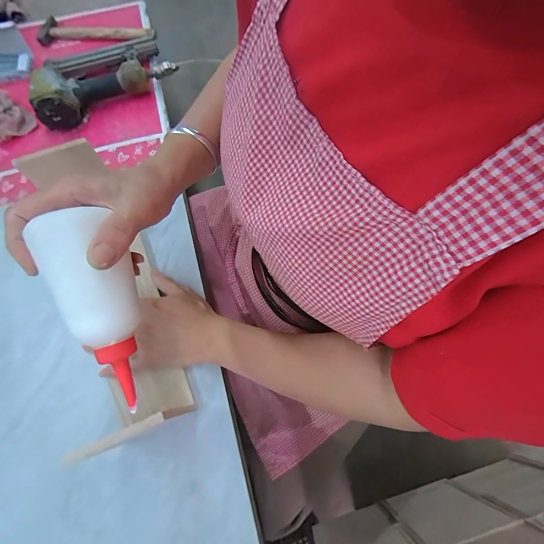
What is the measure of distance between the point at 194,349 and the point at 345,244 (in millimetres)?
244

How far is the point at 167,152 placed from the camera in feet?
0.93

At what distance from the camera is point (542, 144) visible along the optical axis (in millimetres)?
104

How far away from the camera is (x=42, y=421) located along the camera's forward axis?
0.35 meters

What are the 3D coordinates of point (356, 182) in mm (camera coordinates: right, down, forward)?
(48, -50, 166)

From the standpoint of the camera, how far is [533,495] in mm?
409

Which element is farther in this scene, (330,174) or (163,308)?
(163,308)

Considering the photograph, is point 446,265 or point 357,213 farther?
point 357,213

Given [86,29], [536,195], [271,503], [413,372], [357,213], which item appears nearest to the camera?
[536,195]

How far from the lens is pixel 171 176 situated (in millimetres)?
272

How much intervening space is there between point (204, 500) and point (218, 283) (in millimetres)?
342

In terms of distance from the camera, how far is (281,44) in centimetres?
18.7

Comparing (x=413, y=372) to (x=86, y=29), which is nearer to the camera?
(x=413, y=372)

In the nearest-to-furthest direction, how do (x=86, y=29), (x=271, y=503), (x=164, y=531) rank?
(x=164, y=531) < (x=271, y=503) < (x=86, y=29)

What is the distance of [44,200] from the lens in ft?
0.72

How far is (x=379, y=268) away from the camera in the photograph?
168mm

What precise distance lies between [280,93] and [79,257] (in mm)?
177

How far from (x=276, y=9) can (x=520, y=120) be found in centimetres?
16.6

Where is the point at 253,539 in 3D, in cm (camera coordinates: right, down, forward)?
(-1.9, 28.2, 31.2)

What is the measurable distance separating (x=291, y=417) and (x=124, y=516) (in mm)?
238

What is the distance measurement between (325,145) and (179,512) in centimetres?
39.2

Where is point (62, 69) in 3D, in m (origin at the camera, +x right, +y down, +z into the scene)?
(-0.401, -0.388, 0.565)

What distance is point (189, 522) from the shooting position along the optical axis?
32.0cm
